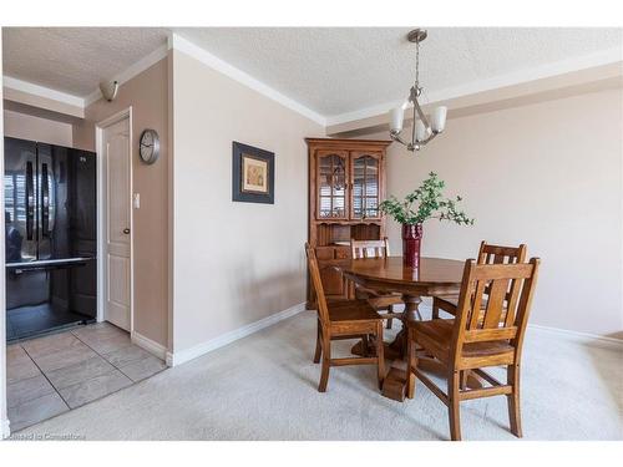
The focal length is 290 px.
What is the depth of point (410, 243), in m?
2.072
